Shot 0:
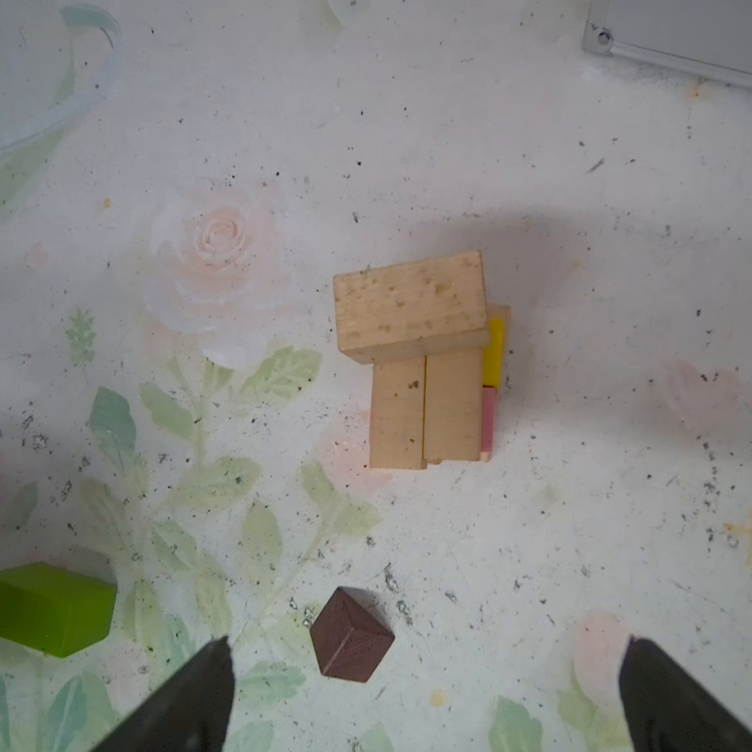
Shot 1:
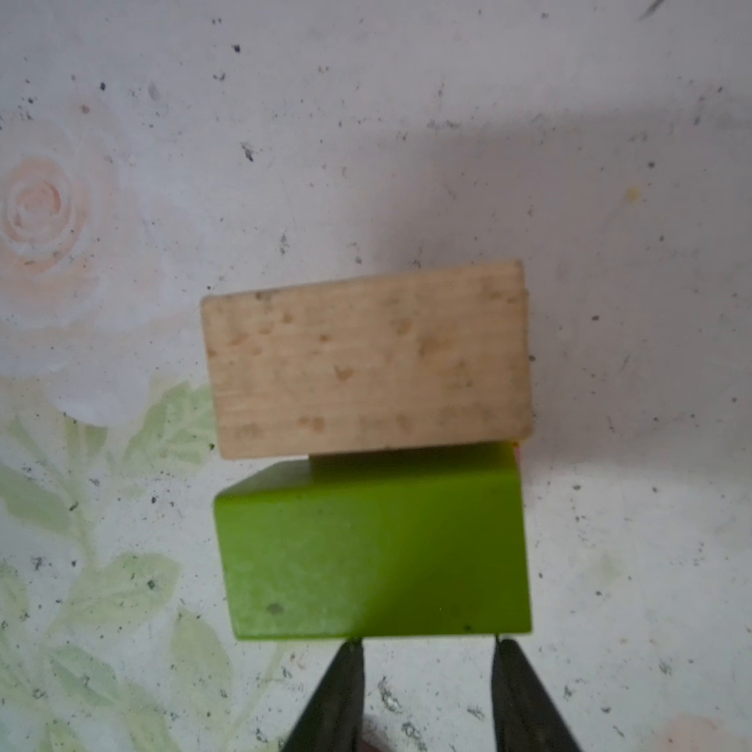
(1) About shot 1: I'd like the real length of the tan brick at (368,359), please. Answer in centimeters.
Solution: 5.9 centimeters.
